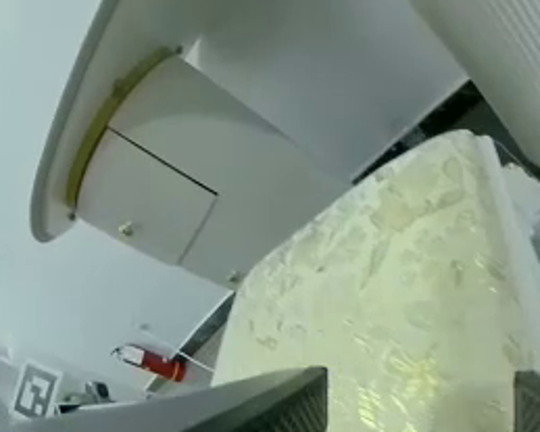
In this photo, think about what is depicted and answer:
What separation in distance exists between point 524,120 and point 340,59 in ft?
1.86

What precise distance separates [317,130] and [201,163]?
49.8 cm

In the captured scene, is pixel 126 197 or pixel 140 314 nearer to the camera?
pixel 126 197

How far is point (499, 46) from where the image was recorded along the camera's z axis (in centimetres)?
36.0

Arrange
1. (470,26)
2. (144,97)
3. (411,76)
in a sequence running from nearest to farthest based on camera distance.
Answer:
(470,26)
(144,97)
(411,76)

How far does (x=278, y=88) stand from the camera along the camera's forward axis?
3.091ft

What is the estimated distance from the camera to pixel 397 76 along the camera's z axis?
0.85 meters

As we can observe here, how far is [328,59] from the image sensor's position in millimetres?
863

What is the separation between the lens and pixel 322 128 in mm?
1003

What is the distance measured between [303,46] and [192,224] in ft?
1.86

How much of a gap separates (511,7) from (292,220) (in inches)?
22.45

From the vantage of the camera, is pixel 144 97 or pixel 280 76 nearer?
pixel 144 97

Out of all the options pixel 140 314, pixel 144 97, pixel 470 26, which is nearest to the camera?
pixel 470 26

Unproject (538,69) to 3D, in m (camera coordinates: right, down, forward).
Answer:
(0.388, -0.242, 0.337)

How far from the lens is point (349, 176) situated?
1097 millimetres

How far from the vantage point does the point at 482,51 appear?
1.287ft

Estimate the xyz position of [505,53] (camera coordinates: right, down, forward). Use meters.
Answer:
(0.335, -0.266, 0.359)

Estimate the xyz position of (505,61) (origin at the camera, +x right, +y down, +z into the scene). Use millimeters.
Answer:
(345, -258, 370)

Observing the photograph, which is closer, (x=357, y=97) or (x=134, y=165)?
(x=134, y=165)

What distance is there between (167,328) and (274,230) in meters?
1.39

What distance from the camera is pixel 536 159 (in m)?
0.48

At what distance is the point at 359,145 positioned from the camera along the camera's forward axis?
3.334ft

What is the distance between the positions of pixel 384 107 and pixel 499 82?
51.4 centimetres
